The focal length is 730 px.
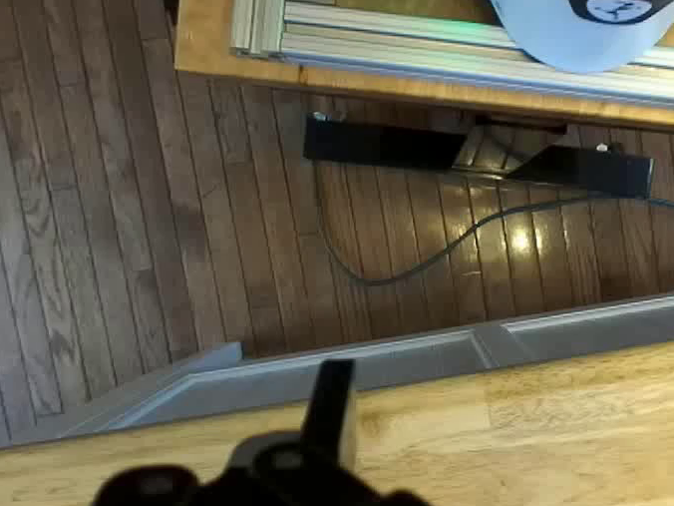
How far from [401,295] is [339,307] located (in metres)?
0.111

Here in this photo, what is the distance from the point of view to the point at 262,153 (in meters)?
1.302

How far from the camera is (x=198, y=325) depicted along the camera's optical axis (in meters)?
1.317

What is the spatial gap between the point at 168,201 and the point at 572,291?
72.5cm

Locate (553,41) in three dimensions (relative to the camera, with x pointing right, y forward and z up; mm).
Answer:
(139, 464, 135)

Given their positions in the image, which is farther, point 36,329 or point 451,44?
point 36,329

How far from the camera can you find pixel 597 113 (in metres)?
0.532

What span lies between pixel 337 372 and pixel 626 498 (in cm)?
44.2

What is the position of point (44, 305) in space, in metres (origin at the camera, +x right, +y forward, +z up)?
(-0.509, 1.346, -0.095)

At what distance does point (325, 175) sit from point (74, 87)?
0.456 m

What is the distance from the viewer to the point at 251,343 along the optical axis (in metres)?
1.307

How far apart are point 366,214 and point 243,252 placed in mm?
225

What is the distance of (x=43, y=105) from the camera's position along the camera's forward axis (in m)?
1.339

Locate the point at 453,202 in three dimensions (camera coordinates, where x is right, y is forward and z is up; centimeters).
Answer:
(20.3, 126.7, 8.9)

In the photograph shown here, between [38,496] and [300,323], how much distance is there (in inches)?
30.55

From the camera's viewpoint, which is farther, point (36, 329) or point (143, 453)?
point (36, 329)

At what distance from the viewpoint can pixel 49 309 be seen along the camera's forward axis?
134.5 centimetres

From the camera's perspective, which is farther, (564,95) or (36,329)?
(36,329)

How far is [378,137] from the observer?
1.238 metres

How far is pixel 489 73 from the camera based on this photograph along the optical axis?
1.705 feet

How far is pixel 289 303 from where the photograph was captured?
129.9cm
